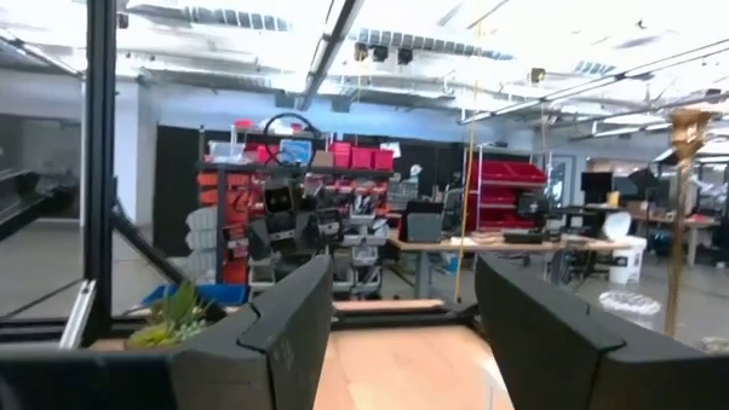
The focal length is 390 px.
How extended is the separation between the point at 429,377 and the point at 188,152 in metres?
4.137

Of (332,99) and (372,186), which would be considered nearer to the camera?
(372,186)

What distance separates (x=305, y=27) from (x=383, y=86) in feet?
4.840

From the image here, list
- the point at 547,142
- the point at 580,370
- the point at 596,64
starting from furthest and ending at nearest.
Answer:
the point at 547,142, the point at 596,64, the point at 580,370

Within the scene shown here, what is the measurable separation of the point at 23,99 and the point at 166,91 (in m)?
1.676

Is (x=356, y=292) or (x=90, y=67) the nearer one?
(x=90, y=67)

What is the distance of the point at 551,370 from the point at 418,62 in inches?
202.16

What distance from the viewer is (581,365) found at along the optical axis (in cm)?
6.2

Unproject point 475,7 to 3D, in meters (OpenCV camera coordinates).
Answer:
(1.103, -1.965, 3.883)

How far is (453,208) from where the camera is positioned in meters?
3.186

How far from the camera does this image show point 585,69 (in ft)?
15.801

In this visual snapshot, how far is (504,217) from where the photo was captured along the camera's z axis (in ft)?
16.418

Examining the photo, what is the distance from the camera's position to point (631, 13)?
12.781 feet

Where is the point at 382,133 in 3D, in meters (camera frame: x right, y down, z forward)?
(0.233, -0.946, 5.207)

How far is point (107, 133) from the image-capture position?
683 mm

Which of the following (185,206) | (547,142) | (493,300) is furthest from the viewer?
(547,142)

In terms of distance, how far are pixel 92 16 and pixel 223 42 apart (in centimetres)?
443.2

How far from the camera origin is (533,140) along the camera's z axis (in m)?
5.362

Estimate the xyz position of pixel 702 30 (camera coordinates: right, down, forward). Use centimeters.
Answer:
(346.8, -178.7, 399.5)

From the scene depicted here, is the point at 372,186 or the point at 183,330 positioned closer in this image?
the point at 183,330

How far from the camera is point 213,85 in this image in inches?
198.50

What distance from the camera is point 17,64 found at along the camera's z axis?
15.473ft

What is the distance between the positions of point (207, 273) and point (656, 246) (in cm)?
537.2
